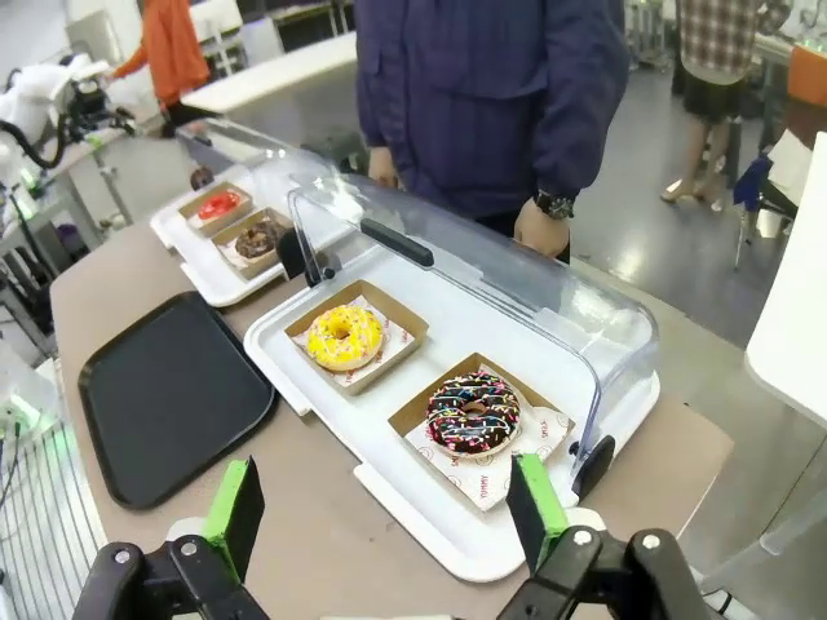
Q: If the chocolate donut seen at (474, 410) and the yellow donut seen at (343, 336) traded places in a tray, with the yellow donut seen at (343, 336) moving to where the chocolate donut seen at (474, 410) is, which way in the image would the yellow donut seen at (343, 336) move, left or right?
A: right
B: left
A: A
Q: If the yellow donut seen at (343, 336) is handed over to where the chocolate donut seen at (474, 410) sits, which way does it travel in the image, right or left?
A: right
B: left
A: A
